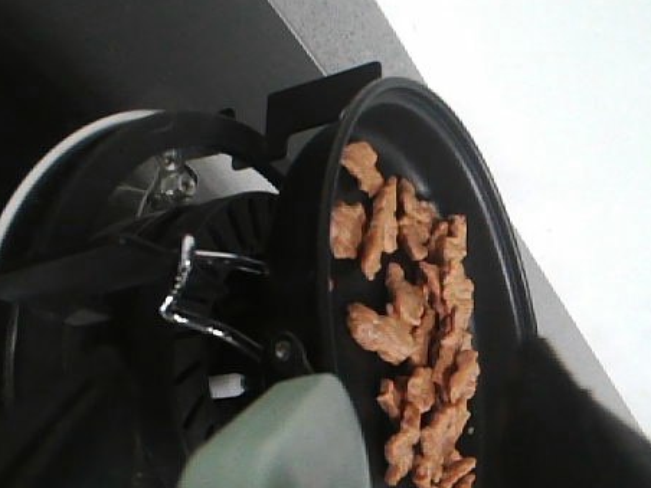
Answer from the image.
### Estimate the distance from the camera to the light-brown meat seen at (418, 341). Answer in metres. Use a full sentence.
Looking through the camera, the light-brown meat seen at (418, 341) is about 0.232 metres away.

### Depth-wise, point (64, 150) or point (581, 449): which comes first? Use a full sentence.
Of point (64, 150) and point (581, 449), the camera is closer to point (581, 449).

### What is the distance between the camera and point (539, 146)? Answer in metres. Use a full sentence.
From the viewpoint of this photo, point (539, 146) is 0.519 metres away.

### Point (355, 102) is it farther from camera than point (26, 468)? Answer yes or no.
yes

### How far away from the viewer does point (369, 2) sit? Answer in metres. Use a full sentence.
From the viewpoint of this photo, point (369, 2) is 0.427 metres away.

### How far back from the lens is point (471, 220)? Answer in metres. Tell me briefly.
The camera sees point (471, 220) at a depth of 0.279 metres.

